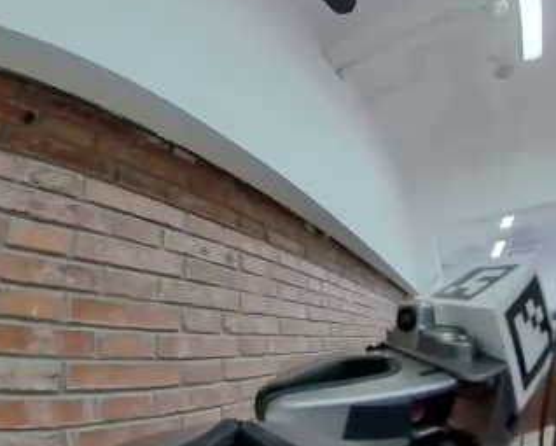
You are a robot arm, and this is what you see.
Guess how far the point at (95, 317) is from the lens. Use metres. 0.384 m.
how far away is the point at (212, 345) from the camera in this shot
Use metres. 0.576 m.
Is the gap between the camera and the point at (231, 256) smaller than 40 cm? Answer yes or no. No.
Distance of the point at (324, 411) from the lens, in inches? 4.3 in.
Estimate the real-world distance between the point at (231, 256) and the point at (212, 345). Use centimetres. 25.6 cm.
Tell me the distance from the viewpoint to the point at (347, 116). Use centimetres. 178.6 cm.
